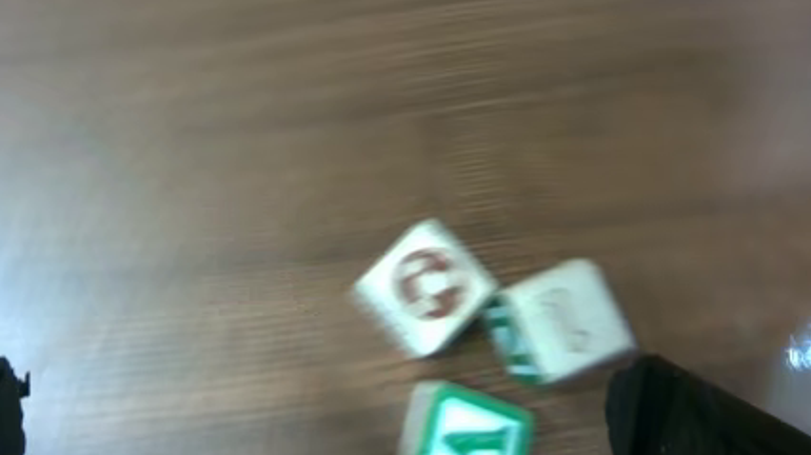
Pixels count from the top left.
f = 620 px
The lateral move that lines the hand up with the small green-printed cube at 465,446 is 4 cm right.
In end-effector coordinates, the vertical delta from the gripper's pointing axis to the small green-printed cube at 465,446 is 8 cm down.
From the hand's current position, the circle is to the right.
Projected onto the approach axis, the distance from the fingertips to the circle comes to 9 cm.
